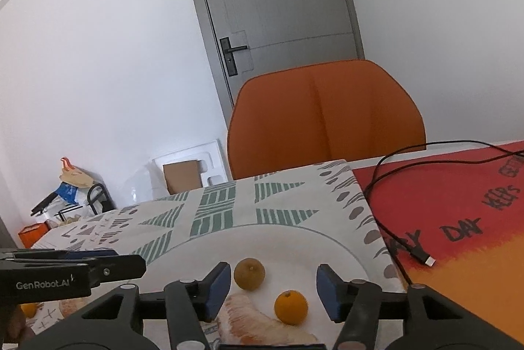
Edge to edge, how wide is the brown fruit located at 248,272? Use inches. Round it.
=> Roughly 1 in
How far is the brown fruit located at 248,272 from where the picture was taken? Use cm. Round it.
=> Roughly 21 cm
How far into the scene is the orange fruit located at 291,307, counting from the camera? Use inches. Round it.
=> Roughly 7 in
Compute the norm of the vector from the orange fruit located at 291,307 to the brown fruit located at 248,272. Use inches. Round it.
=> Roughly 2 in
